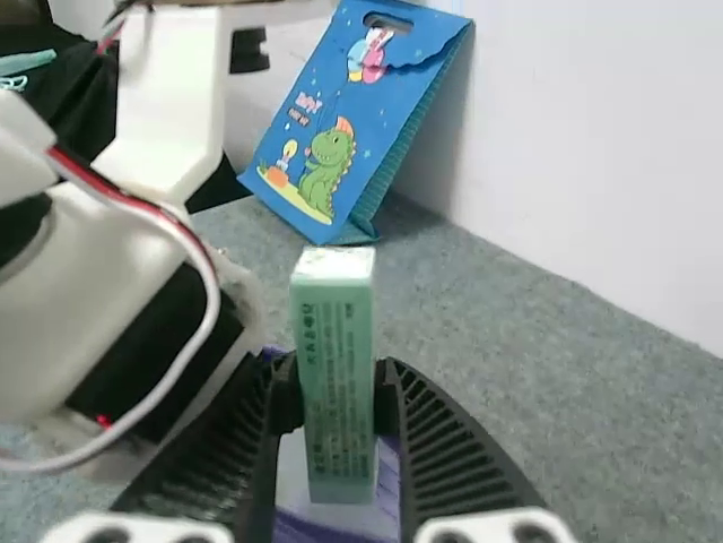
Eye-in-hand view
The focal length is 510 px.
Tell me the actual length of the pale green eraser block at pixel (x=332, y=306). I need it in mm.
62 millimetres
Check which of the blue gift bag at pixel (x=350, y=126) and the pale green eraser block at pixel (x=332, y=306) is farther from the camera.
the blue gift bag
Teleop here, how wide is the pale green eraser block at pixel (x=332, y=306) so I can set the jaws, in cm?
1.7 centimetres
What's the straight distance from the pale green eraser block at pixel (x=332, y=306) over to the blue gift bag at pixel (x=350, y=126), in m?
0.478 metres
